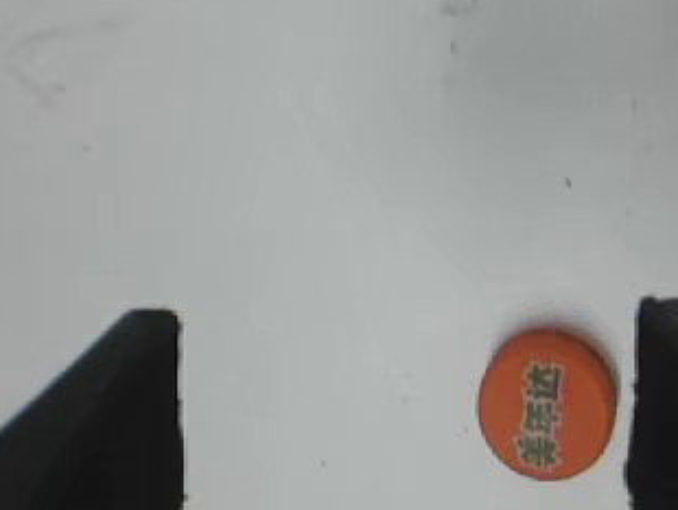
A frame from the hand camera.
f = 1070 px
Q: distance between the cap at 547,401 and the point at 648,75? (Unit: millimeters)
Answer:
around 74mm
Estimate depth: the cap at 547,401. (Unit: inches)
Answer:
around 9.3in
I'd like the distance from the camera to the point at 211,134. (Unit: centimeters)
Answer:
around 25.5cm
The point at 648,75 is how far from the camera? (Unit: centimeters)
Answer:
around 21.6cm
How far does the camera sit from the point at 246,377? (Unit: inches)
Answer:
around 10.4in
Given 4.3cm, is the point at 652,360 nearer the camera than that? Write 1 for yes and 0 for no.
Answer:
0
